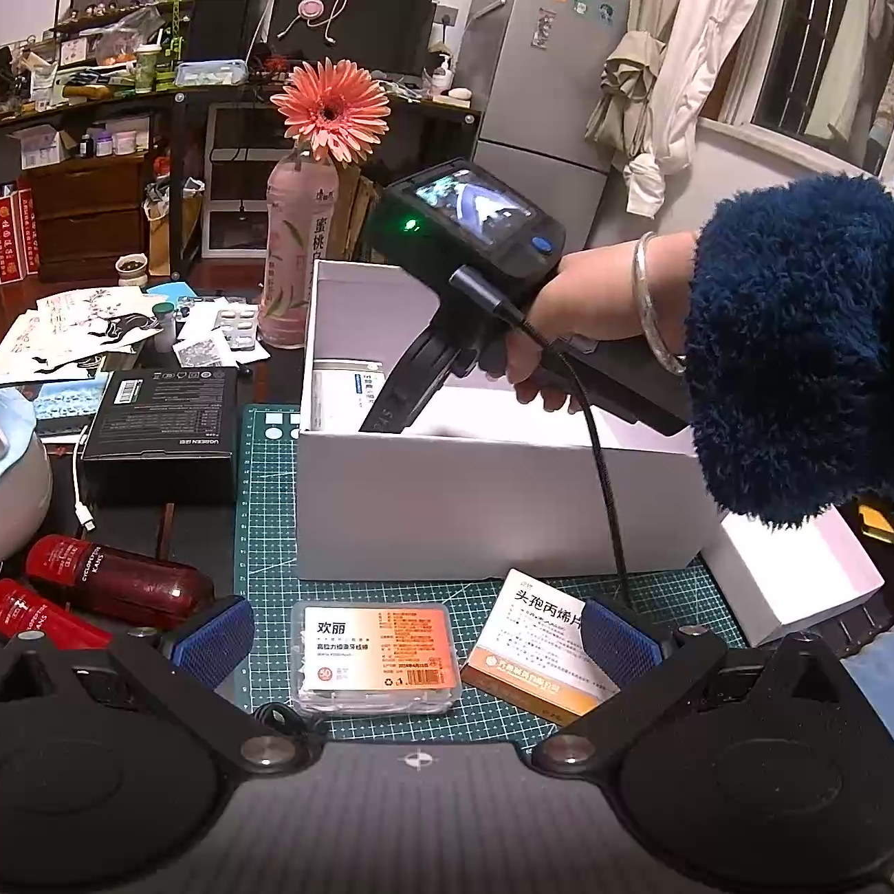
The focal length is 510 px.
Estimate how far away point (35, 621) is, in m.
0.198
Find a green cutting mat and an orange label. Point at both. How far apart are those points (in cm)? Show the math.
Green cutting mat: pixel (270, 551), depth: about 30.1 cm
Orange label: pixel (377, 650), depth: about 23.8 cm
Offset across the image: about 8.1 cm
Depth offset = 30.1 - 23.8 = 6.3 cm
Distance = sqrt(offset across the image^2 + depth offset^2) = sqrt(8.1^2 + 6.3^2) = 10.3 cm
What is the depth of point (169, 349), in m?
0.430
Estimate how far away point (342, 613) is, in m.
0.249
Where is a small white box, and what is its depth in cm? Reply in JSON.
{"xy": [793, 571], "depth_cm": 37.7}
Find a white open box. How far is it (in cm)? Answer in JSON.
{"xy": [490, 495], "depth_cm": 26.0}
